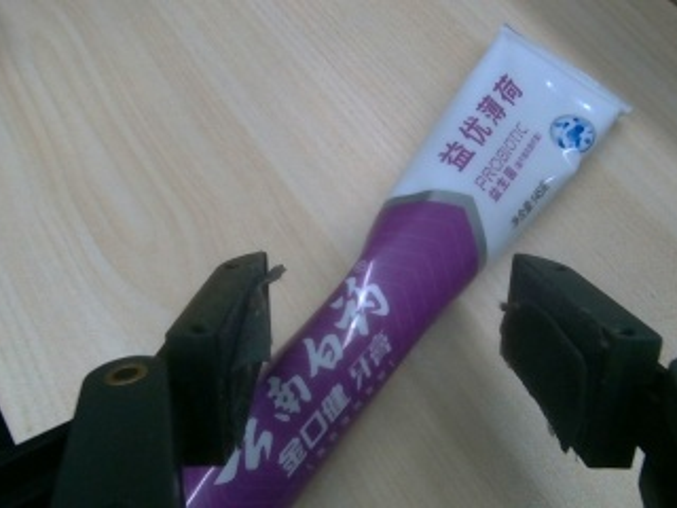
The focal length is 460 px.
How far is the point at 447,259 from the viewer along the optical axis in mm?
124

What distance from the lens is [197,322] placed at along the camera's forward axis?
7.0cm

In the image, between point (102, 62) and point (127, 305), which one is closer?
point (127, 305)

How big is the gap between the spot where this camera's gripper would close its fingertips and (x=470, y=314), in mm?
37

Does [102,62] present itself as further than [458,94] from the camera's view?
Yes

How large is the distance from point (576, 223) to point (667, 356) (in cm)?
4.4

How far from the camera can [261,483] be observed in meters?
0.098

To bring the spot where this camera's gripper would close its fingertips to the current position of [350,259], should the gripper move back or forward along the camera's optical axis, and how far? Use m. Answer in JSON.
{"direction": "forward", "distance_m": 0.030}

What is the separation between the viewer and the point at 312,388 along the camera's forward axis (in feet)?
0.337

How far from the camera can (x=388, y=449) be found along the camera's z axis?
128 mm

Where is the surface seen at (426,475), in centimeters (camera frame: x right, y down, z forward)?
(2.4, 6.0, 12.5)

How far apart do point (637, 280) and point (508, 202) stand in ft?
0.142

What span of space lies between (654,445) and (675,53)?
13.8cm

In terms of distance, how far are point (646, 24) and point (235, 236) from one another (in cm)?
15.2

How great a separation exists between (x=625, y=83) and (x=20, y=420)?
218 mm

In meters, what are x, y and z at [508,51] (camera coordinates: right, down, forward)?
(0.054, -0.064, 0.144)

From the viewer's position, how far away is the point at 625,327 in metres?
0.067

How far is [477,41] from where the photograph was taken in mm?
155

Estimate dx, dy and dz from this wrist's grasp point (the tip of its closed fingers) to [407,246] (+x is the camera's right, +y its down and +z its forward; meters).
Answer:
(0.008, -0.008, 0.010)

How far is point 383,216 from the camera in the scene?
13.3 centimetres

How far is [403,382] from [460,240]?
0.043 metres

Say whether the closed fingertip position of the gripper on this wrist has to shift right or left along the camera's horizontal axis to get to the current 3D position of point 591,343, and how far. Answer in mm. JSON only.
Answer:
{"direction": "right", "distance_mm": 28}

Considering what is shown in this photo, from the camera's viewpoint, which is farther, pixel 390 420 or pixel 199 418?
pixel 390 420

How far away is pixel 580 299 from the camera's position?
0.247 feet

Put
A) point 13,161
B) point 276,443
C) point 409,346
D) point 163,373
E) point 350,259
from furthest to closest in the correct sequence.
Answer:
point 13,161, point 350,259, point 409,346, point 276,443, point 163,373

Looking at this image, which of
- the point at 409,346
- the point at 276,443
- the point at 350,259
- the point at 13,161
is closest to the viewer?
the point at 276,443

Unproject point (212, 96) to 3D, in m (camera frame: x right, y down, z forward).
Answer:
(-0.045, -0.056, 0.164)
